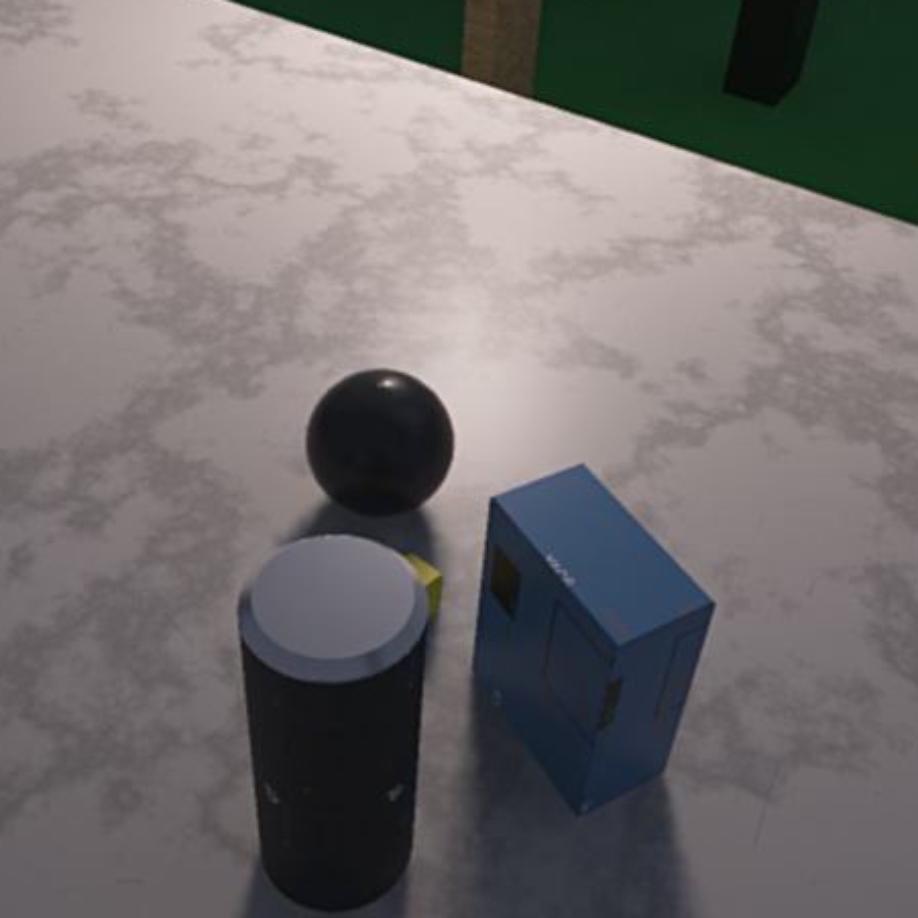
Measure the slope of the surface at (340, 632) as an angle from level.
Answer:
0°
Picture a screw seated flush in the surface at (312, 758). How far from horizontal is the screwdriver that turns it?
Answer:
0°
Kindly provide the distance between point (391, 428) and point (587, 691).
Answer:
15 cm
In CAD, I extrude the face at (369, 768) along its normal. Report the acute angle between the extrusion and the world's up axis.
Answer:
90°
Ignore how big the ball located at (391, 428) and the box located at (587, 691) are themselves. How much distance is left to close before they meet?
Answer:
7 cm
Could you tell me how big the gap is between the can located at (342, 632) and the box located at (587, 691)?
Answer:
5 cm
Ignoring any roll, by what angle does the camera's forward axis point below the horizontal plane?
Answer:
42°
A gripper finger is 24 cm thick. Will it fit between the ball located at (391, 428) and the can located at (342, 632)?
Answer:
no
